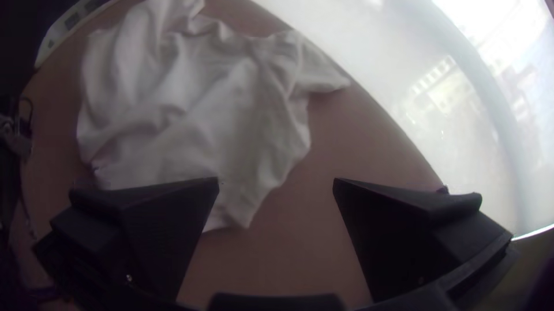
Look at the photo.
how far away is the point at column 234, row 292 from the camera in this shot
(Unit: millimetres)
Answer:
Roughly 191 mm.
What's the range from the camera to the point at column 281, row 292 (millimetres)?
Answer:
Roughly 200 mm.
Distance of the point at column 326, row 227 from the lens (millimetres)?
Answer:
Roughly 247 mm.
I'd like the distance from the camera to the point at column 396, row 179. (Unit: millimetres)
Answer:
Roughly 294 mm.
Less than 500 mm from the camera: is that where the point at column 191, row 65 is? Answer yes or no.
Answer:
Yes.
